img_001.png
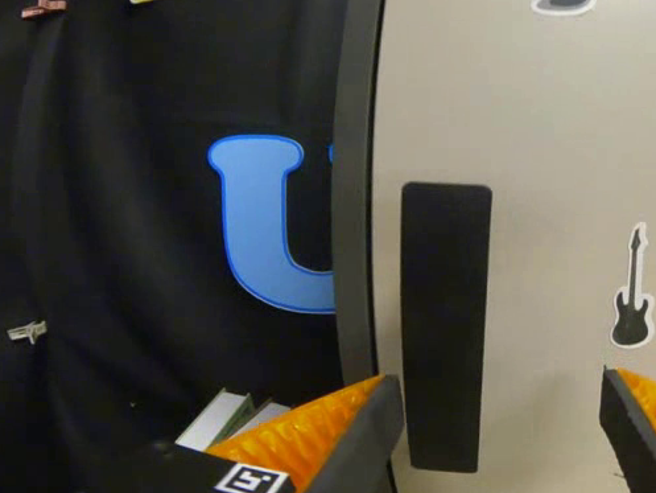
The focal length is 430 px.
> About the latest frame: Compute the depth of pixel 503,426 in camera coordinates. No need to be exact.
about 18 cm
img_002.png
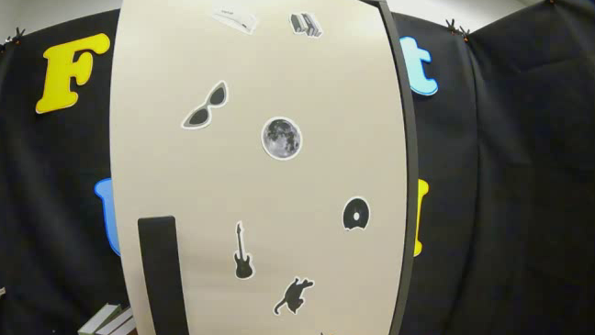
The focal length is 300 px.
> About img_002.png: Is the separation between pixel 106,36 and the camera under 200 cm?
yes
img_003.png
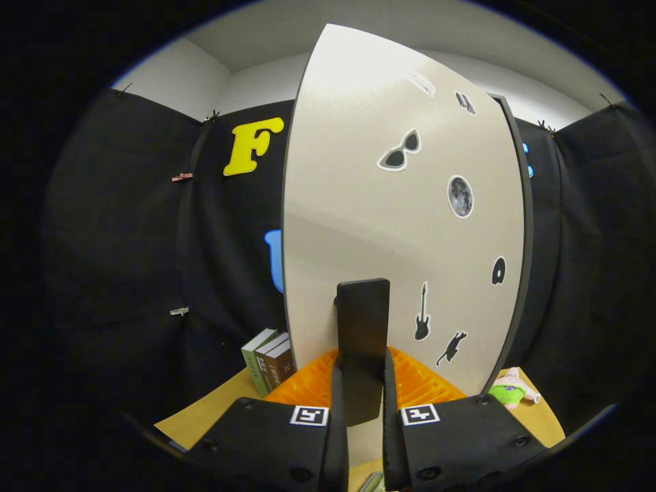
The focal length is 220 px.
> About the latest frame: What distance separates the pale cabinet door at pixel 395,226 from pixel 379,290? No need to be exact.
about 5 cm
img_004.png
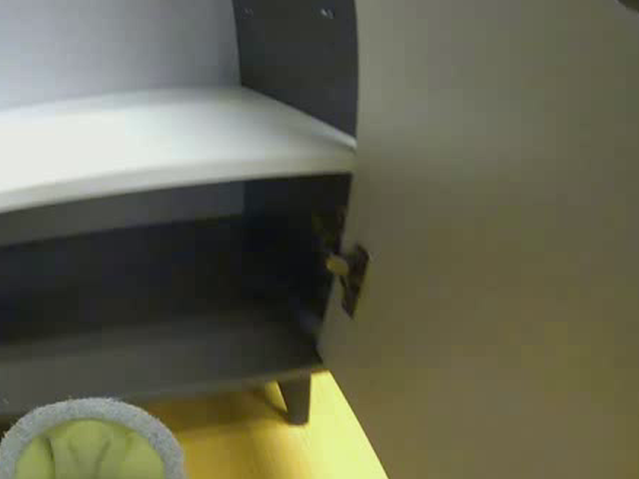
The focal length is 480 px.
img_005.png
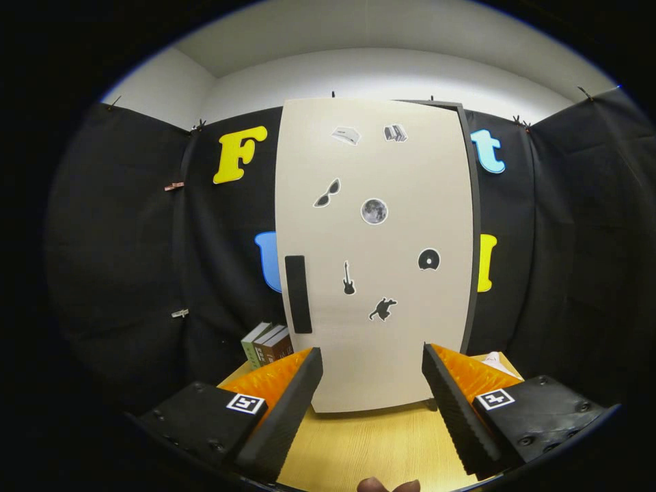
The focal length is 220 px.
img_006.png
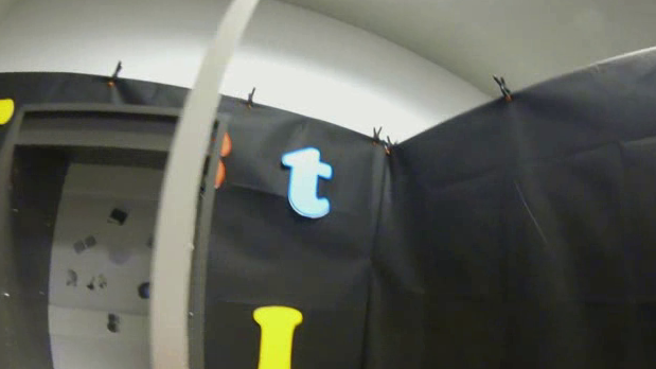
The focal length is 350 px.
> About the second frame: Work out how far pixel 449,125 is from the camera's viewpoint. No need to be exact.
about 100 cm
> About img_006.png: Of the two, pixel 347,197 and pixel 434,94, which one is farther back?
pixel 434,94
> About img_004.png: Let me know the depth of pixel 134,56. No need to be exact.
about 47 cm
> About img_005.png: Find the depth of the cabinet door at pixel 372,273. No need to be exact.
about 33 cm
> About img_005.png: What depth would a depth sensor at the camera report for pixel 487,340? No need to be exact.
about 83 cm
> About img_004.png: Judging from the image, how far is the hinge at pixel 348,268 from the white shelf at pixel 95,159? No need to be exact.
about 20 cm
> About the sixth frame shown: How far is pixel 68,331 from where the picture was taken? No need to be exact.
about 53 cm
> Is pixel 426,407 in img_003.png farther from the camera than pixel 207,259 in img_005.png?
no
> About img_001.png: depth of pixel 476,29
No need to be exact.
about 14 cm
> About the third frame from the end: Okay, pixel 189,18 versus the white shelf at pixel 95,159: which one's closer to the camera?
the white shelf at pixel 95,159
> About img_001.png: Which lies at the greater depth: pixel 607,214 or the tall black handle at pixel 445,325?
the tall black handle at pixel 445,325
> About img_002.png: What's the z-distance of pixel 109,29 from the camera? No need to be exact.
about 72 cm
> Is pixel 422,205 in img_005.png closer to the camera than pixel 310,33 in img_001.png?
yes
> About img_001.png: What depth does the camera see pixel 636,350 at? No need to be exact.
about 15 cm
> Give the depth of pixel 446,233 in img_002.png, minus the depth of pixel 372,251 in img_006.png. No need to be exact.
-22 cm
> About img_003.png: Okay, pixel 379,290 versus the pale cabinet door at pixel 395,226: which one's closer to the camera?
pixel 379,290
